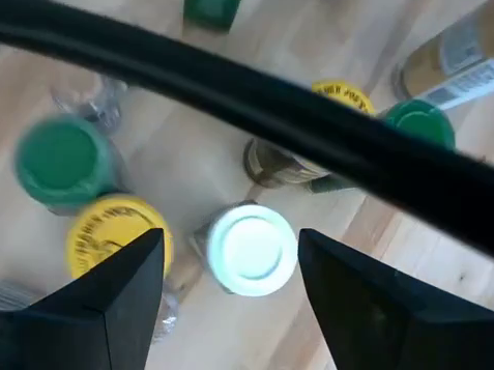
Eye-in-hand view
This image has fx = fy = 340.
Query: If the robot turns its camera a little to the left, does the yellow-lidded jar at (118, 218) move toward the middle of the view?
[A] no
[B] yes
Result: B
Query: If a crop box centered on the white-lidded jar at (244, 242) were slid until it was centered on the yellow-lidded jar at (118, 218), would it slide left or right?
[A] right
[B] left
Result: B
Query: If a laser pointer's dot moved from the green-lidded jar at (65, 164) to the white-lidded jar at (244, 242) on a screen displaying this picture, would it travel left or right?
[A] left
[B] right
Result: B
